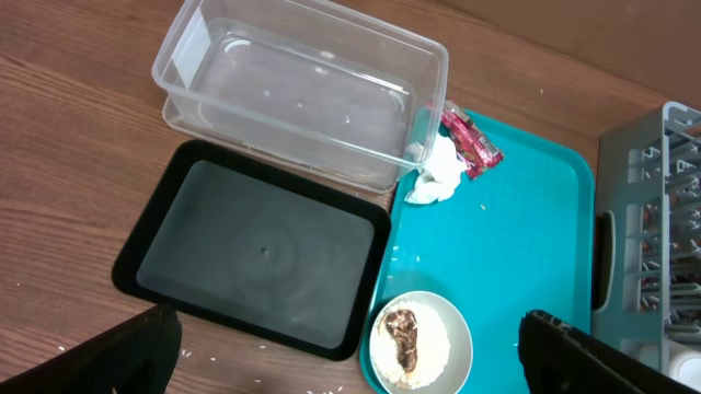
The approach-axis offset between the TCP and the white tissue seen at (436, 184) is 36.5 centimetres.
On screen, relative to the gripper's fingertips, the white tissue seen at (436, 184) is higher.
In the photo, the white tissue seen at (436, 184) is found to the right of the gripper.
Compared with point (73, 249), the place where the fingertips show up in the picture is lower.
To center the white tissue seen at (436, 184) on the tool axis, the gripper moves 11.3 centimetres to the right and 12.1 centimetres down.
